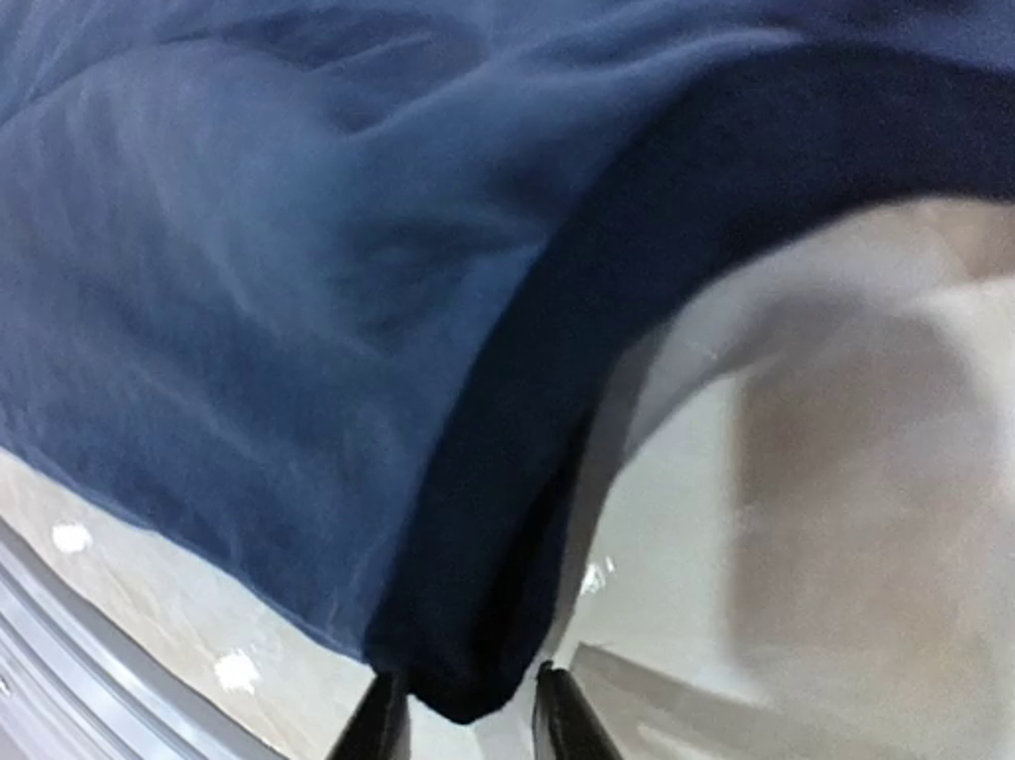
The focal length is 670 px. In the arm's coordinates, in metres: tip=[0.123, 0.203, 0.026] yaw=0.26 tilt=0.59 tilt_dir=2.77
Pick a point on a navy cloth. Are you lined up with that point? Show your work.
Navy cloth: pixel (243, 219)
Going straight down, the gripper lands at: (510, 657)
Error right in the picture ~ -0.050 m
Error up in the picture ~ 0.075 m
Picture right, in the arm's axes = (cos(yaw), sin(yaw)) = (cos(0.26), sin(0.26)) = (0.966, 0.257)
Picture up, in the arm's axes = (-sin(yaw), cos(yaw)) = (-0.257, 0.966)
Move = error right * picture right + error up * picture up = -0.050 * (0.966, 0.257) + 0.075 * (-0.257, 0.966) = (-0.068, 0.060) m
New position = tip + move = (0.123, 0.203) + (-0.068, 0.060) = (0.055, 0.263) m
Length of the move = sqrt((-0.068)**2 + 0.060**2) = 0.091 m
Lined up (within 0.02 m)? 0.091 >= 0.02, so no
